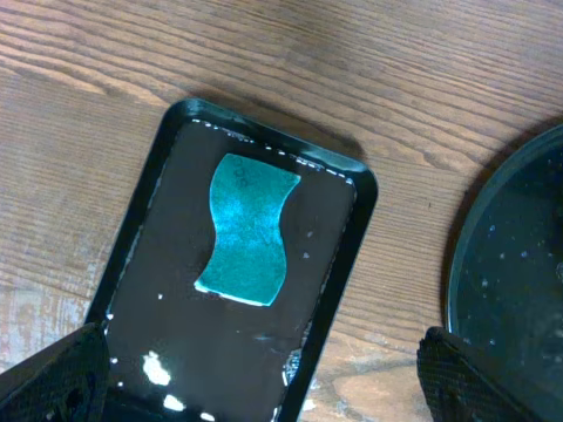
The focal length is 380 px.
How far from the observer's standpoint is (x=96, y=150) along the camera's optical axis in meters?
0.326

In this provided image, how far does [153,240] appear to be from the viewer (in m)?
0.326

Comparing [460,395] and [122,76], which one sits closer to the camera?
[460,395]

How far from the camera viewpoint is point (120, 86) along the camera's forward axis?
330 mm

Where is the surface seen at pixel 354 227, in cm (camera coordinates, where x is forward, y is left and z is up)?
(34.6, -6.5, -1.5)

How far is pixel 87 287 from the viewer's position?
322 millimetres

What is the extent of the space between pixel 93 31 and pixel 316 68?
20.2 centimetres

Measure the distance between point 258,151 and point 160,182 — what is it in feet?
0.297

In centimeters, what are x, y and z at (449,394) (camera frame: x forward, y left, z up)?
(8.3, -3.6, -4.0)

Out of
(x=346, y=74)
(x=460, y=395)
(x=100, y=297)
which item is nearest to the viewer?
(x=460, y=395)

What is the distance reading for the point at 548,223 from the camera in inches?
14.73

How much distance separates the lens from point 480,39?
0.378 metres

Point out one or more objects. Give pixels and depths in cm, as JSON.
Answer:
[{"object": "rectangular black tray", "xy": [156, 270], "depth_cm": 32.6}, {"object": "teal sponge", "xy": [246, 230], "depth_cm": 31.4}]

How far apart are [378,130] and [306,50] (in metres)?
0.099

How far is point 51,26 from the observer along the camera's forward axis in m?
0.323

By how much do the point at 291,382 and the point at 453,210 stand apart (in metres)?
0.221

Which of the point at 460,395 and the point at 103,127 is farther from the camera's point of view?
the point at 103,127

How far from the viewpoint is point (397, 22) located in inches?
14.42
